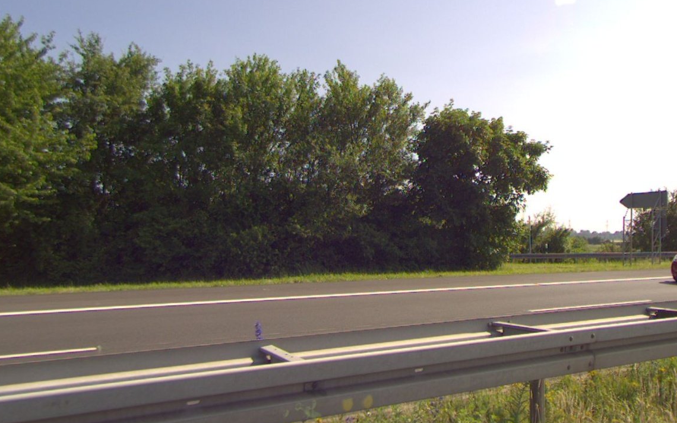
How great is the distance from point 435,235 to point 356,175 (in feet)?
13.7

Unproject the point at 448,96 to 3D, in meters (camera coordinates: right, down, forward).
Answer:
(4.56, -4.58, 24.23)

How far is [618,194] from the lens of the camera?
2848 cm

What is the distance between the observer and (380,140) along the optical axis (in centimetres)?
2159

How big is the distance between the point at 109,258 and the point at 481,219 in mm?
14754

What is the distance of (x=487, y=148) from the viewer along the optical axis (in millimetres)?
22694

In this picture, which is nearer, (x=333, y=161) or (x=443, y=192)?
(x=333, y=161)

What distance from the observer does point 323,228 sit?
20585 mm

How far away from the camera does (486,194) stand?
23518 mm

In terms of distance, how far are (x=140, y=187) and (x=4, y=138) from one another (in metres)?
4.83

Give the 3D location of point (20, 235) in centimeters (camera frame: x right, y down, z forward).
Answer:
(-1287, 95, 2416)

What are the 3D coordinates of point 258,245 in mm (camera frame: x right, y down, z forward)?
(-2709, 1098, 19946)

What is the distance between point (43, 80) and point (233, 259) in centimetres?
1097

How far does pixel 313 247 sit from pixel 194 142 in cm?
606

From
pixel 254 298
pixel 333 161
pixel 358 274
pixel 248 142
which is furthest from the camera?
pixel 248 142

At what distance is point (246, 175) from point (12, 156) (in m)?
8.13

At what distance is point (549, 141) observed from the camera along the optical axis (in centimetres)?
2389

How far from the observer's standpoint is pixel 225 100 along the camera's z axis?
861 inches

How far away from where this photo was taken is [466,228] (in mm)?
23158

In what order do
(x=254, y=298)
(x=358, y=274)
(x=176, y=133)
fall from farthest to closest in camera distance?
(x=176, y=133) → (x=358, y=274) → (x=254, y=298)

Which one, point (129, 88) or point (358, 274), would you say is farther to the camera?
point (129, 88)

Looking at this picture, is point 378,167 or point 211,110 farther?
point 211,110

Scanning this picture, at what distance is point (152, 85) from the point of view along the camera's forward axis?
2449 centimetres
